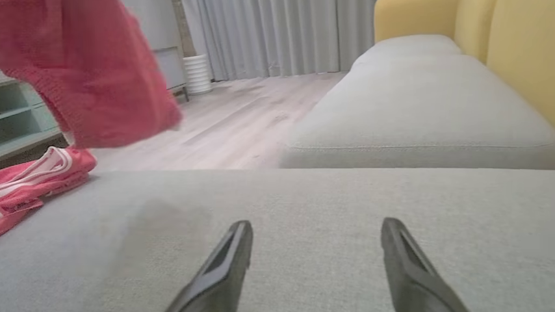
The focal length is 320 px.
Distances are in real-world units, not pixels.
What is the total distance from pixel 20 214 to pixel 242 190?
30.6 cm

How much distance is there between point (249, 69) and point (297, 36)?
0.739 metres

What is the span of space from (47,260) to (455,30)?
2.760 meters

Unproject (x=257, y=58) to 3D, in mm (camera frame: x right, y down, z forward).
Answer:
(-228, -1170, 4175)

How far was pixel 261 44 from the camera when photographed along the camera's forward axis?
409.5 cm

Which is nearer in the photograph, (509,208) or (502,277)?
(502,277)

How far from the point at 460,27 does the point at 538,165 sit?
6.239ft

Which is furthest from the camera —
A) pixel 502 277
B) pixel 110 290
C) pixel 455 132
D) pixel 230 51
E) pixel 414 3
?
pixel 230 51

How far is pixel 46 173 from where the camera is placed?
1.702 ft

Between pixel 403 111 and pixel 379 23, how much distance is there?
2.326 meters

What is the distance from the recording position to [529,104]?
70.0cm

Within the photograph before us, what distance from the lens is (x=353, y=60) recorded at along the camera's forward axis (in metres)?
3.757

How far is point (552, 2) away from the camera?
0.714 metres

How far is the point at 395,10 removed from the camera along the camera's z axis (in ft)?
8.574

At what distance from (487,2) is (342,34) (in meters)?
2.427

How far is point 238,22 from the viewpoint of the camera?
4.095 meters

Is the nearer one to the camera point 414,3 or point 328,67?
point 414,3

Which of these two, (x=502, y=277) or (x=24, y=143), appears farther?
(x=24, y=143)

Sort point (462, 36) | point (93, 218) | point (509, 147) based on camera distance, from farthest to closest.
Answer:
1. point (462, 36)
2. point (509, 147)
3. point (93, 218)

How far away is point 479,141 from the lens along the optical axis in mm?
548

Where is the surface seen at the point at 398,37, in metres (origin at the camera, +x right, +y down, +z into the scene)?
(0.986, -0.959, 2.663)

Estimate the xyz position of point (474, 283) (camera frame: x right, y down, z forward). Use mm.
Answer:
(139, 89, 202)

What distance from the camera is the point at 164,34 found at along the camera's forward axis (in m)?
3.533
